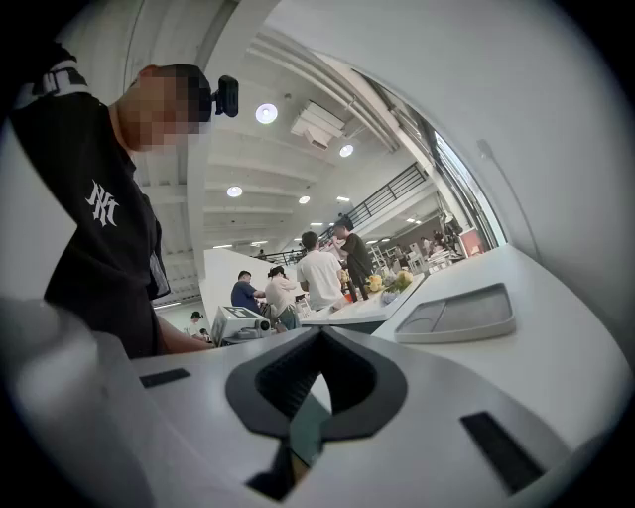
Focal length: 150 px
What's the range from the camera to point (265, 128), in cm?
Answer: Somewhere near 320.7 cm.
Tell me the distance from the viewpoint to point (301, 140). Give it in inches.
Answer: Its depth is about 155.8 in.
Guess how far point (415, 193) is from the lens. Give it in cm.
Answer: It's about 447.6 cm away.
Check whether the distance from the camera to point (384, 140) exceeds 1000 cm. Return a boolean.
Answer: False
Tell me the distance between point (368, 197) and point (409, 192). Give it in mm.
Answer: ~1556 mm
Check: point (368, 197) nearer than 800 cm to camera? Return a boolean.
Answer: True
